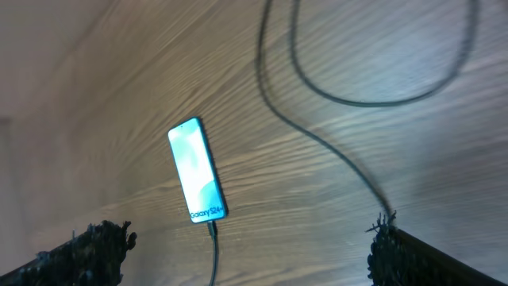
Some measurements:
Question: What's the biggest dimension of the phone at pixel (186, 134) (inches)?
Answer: 6.3 inches

